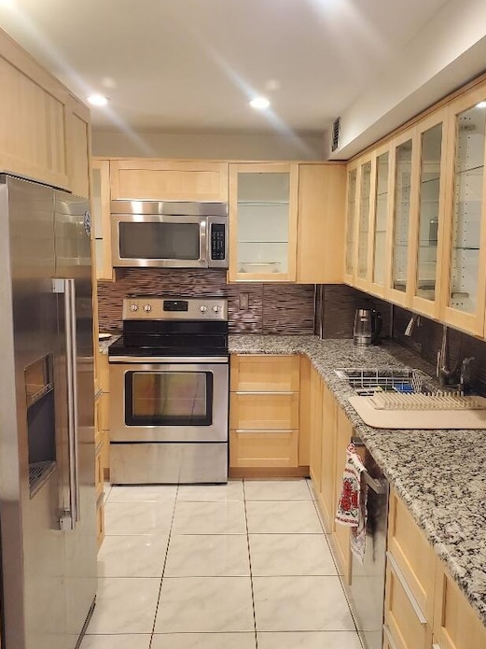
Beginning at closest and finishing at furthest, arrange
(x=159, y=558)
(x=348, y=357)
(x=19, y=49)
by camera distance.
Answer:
(x=19, y=49) < (x=159, y=558) < (x=348, y=357)

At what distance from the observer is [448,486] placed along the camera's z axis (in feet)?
5.68

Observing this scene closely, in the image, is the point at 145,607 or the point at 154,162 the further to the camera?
the point at 154,162

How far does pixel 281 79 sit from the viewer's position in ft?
9.70

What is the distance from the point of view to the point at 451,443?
6.89 ft

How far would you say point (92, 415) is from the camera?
95.3 inches

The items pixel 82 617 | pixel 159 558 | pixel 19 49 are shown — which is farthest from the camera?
pixel 159 558

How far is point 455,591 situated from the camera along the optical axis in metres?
1.41

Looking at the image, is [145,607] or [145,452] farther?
[145,452]

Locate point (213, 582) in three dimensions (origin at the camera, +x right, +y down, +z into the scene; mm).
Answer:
(-140, 1205, 2826)

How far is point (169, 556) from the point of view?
10.0 feet

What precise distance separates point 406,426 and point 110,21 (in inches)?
71.5

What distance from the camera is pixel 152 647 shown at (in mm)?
2359

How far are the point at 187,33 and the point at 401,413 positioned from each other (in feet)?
5.47

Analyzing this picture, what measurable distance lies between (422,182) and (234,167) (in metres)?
1.75

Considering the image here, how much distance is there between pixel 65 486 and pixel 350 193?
2.81 m

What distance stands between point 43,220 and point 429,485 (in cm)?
137

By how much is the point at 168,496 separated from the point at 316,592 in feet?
4.46

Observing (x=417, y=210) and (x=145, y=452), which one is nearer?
(x=417, y=210)

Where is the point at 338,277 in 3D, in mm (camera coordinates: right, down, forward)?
(659, -322, 4237)

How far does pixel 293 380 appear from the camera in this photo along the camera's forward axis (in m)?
3.99

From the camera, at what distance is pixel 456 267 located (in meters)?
2.26

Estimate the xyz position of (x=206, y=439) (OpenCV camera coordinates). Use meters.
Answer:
(-0.24, 0.75, 3.95)
